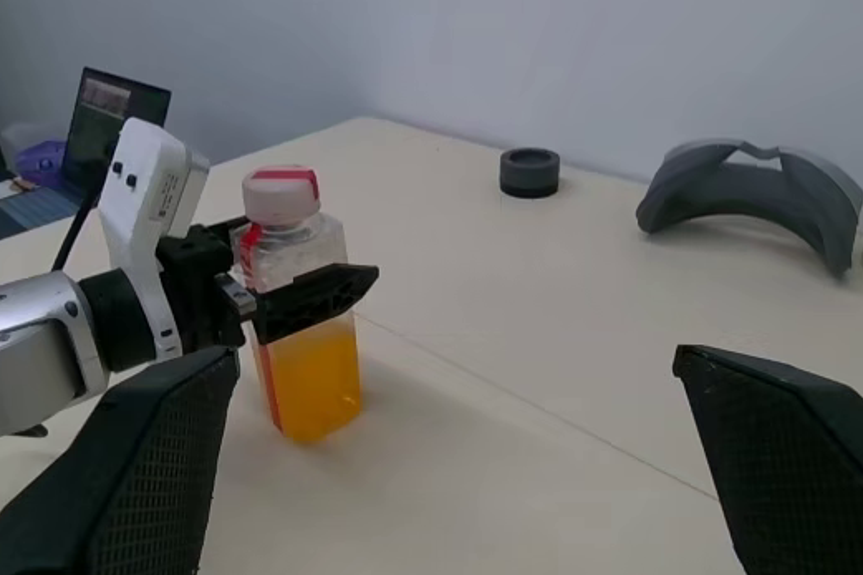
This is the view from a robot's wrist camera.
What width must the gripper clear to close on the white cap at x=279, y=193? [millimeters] It's about 36 millimeters across.
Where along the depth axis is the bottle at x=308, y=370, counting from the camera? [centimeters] Its depth is about 37.0 centimeters.
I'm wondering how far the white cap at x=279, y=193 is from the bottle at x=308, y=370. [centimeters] Around 10.4 centimeters.
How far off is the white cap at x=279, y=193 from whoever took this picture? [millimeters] 324 millimeters, roughly.
